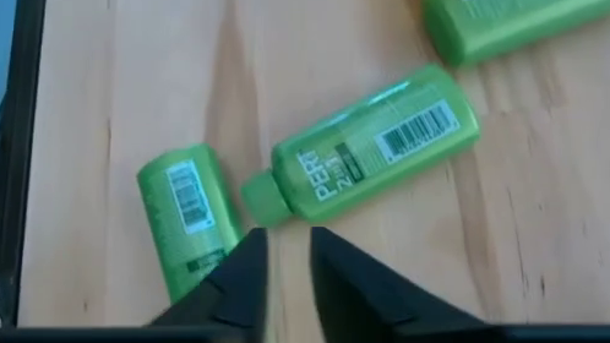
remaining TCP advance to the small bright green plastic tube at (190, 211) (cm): 5
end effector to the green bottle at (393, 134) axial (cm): 5
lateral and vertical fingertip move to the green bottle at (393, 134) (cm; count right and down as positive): [+4, -2]
